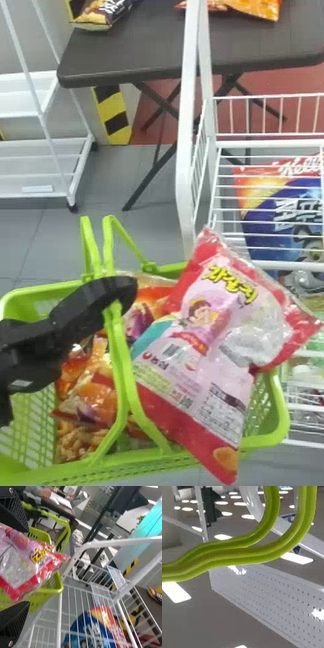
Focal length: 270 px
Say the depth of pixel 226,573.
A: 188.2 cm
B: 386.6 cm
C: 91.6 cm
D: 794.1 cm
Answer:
C
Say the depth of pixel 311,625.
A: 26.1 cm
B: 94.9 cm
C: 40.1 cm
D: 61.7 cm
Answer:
D
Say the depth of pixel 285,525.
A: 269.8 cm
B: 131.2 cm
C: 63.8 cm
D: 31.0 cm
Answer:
D
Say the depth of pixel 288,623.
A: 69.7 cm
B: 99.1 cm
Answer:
A
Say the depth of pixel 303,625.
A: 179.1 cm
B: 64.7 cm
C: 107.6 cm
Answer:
B
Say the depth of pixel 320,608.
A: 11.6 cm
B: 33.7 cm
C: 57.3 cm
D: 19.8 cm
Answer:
C
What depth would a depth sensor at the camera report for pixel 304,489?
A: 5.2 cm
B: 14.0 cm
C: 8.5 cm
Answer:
B
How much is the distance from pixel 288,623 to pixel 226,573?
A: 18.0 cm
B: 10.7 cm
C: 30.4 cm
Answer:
C
